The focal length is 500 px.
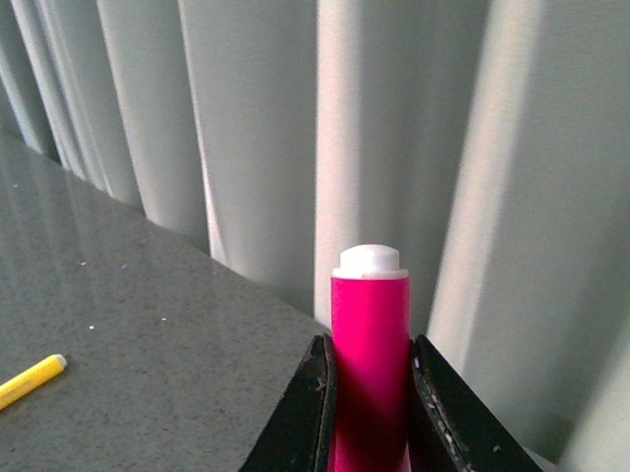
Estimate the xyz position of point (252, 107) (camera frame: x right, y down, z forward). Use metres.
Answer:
(-0.051, -0.106, 0.412)

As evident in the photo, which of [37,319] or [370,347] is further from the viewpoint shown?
[37,319]

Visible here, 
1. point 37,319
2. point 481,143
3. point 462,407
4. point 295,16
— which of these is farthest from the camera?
point 37,319

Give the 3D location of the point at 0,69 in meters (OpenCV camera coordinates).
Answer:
(-0.433, -0.229, 0.683)

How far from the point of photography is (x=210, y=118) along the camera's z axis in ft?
1.40

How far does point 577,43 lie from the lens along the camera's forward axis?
0.23m

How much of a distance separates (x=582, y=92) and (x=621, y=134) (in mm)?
37

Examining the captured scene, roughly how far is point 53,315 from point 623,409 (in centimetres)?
46.4

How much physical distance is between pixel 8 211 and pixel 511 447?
2.241 feet

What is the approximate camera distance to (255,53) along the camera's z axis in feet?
1.27

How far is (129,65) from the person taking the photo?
481mm

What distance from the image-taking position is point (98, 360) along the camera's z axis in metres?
0.41

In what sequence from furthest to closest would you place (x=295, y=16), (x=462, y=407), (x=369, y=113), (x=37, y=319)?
1. (x=37, y=319)
2. (x=295, y=16)
3. (x=369, y=113)
4. (x=462, y=407)

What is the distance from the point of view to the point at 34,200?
0.64 meters

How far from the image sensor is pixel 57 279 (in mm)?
504

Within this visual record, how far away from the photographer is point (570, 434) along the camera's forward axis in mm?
378

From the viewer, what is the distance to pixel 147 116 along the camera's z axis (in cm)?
51.0

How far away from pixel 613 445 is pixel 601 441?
0.01 meters

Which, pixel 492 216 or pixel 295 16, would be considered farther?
pixel 295 16

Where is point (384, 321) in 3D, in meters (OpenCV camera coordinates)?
(0.012, 0.015, 0.087)

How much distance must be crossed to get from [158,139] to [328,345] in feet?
1.56

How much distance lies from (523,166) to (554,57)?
5.8 centimetres

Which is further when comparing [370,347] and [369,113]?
[369,113]
